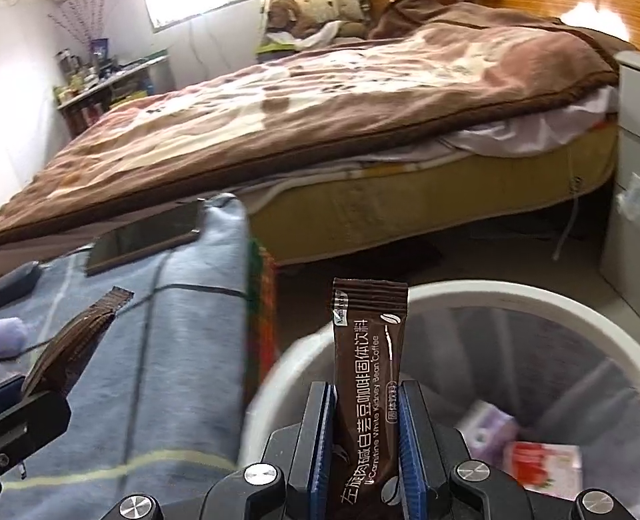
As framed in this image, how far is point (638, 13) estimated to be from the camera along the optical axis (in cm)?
75.4

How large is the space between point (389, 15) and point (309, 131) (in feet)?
4.723

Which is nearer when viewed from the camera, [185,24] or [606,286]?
[606,286]

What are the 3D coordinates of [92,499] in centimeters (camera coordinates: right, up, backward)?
(-14.6, -14.3, -19.5)

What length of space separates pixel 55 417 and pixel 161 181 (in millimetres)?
699

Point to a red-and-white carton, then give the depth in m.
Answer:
(542,469), 0.211 m

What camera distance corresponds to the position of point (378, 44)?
167.0 cm

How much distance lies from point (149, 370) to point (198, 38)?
2.811 meters

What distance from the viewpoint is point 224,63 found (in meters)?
2.563

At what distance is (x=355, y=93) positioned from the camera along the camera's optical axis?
36.98 inches

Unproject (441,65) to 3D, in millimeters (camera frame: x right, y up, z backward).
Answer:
(361, 613, -1143)

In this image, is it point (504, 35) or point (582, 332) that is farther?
point (504, 35)

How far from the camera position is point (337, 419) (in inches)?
4.28

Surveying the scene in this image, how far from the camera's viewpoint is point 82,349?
0.135m

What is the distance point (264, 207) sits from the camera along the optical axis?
769 millimetres

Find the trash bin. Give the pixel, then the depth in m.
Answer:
[602, 332], 0.202 m

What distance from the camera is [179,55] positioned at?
250.0cm

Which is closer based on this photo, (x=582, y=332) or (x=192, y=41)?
(x=582, y=332)

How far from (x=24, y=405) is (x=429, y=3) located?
2.198 meters
